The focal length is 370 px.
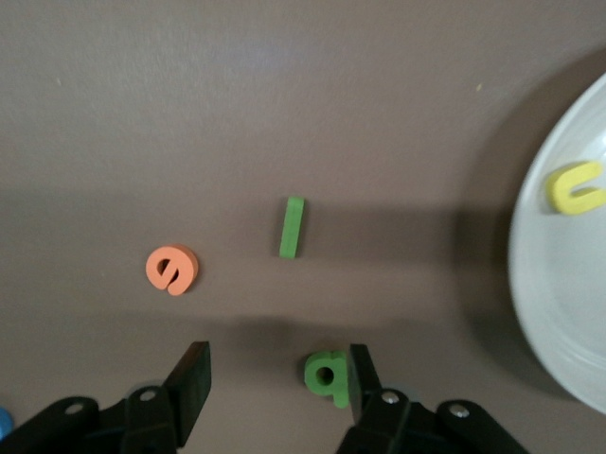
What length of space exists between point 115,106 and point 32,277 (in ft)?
0.354

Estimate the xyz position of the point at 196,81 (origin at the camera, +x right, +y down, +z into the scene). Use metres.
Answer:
(-0.054, -0.073, 0.181)

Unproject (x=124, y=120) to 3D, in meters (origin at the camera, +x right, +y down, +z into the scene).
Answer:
(-0.092, -0.055, 0.186)

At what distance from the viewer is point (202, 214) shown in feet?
0.637

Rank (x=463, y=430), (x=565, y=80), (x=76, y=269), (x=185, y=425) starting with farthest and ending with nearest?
(x=76, y=269)
(x=565, y=80)
(x=185, y=425)
(x=463, y=430)

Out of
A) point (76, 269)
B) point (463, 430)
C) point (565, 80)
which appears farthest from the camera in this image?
point (76, 269)

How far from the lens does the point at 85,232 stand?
19.8 cm

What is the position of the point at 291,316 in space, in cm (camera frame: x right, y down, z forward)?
(-0.8, 4.9, 20.4)

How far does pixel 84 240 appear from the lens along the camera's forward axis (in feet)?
0.652

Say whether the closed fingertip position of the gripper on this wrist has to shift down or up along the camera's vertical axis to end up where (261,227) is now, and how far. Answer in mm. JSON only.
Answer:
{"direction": "up", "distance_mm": 60}

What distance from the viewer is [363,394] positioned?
0.387 feet

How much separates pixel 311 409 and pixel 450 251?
0.399 ft

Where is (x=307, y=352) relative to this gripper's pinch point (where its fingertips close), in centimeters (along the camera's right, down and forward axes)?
(1.2, 1.1, 4.5)

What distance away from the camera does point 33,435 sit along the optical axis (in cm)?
9.3

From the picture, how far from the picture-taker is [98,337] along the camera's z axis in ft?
0.688

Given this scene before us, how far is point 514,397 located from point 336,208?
0.152 meters

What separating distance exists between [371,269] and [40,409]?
216 mm

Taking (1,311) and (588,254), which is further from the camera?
(1,311)

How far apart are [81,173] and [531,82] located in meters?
0.232

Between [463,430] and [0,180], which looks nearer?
[463,430]

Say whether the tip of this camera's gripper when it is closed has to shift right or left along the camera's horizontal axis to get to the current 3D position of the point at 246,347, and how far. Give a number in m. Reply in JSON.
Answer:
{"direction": "left", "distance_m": 0.023}

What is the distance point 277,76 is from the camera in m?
0.180

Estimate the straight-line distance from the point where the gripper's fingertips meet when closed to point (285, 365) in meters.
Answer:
0.050

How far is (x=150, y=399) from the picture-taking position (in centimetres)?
10.9

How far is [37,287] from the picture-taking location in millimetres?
205

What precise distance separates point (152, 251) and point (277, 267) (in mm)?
69

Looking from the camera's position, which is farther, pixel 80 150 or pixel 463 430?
pixel 80 150
